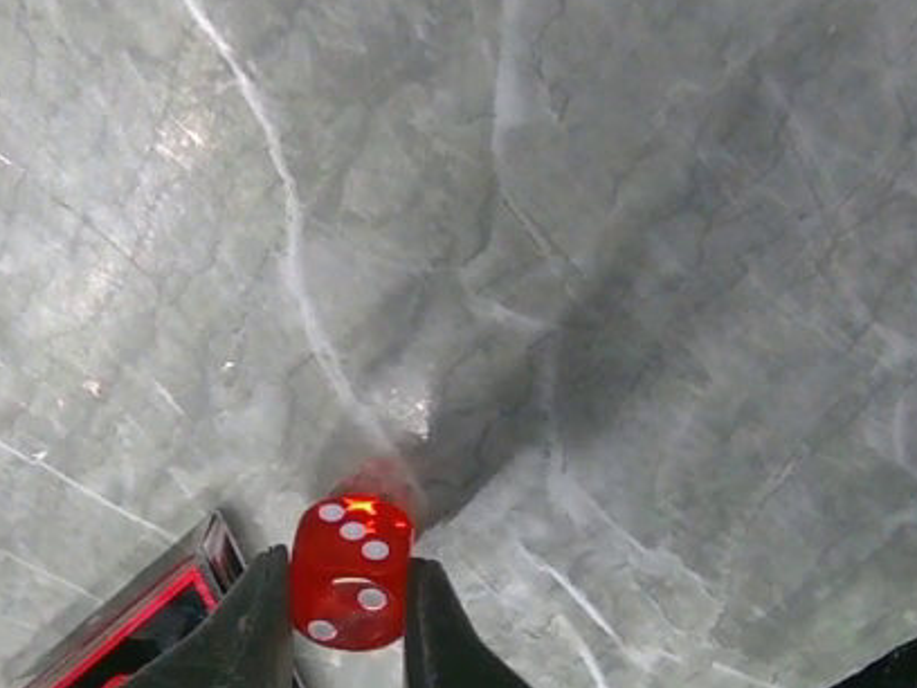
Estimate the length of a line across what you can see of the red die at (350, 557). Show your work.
True size: about 2.4 cm
Edge pixels: (342, 649), (356, 494)
Size in pixels = sqrt((356 - 342)^2 + (649 - 494)^2) = 156 px
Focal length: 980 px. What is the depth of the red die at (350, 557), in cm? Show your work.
Depth = focal length * true size / size in pixels = 980 * 2.4 / 156 = 15.1 cm
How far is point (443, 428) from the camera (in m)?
0.148
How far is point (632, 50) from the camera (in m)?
0.114
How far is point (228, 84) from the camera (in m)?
0.121
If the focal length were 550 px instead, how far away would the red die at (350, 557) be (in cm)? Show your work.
Depth = focal length * true size / size in pixels = 550 * 2.4 / 156 = 8.5 cm
